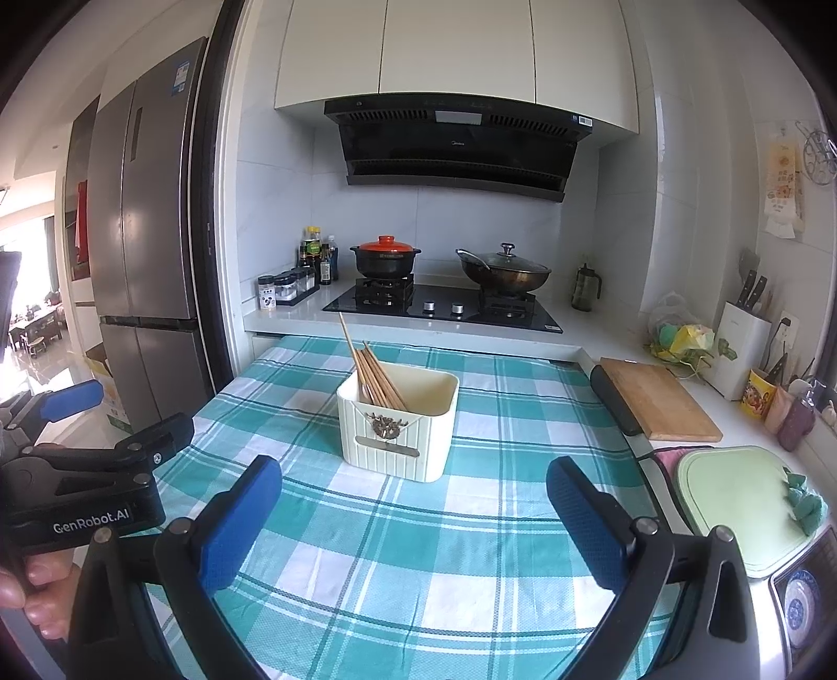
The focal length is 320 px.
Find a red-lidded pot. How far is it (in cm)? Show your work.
Position in the image: (385, 258)
Edge pixels: (355, 257), (414, 257)
Size in pixels = 414 - 355 = 59 px
Real size ~ 20.3 cm
Depth = focal length * real size / size in pixels = 320 * 20.3 / 59 = 110.1 cm
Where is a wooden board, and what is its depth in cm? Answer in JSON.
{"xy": [660, 405], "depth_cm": 51.2}
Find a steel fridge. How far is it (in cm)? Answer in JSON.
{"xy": [144, 303], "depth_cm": 89.9}
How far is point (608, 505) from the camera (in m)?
0.081
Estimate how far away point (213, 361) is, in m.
0.935
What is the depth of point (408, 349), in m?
0.867
